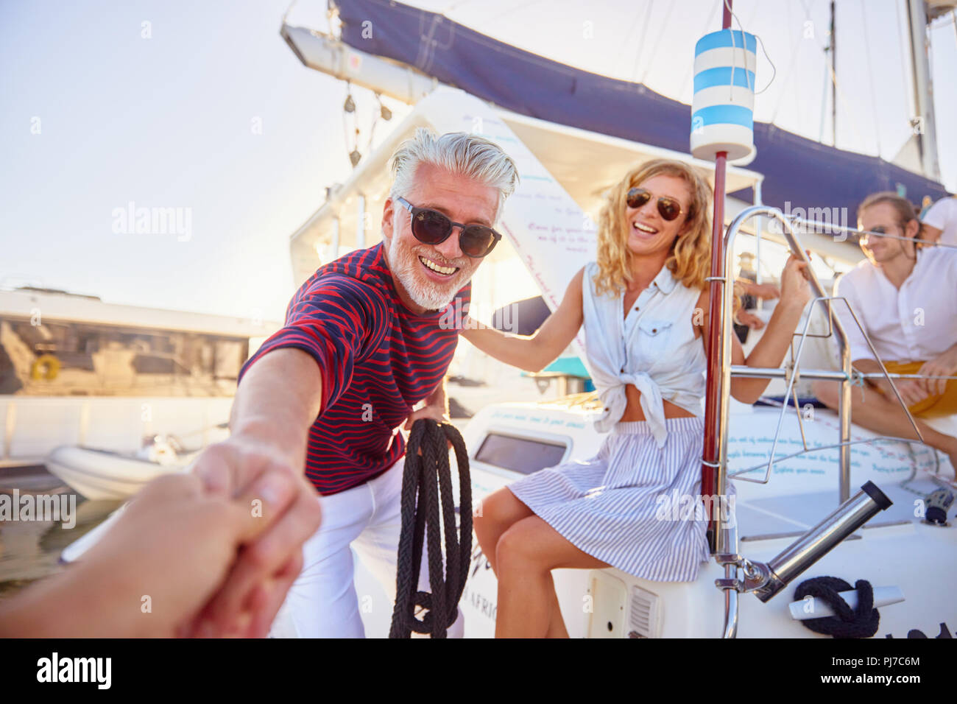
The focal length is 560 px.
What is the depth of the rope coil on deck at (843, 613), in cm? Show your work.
Opposite edges: (793, 598), (873, 598)
True span ~ 23.2 cm
Span in pixels = 873 - 793 = 80 px
Depth = focal length * true span / span in pixels = 560 * 23.2 / 80 = 162.4 cm
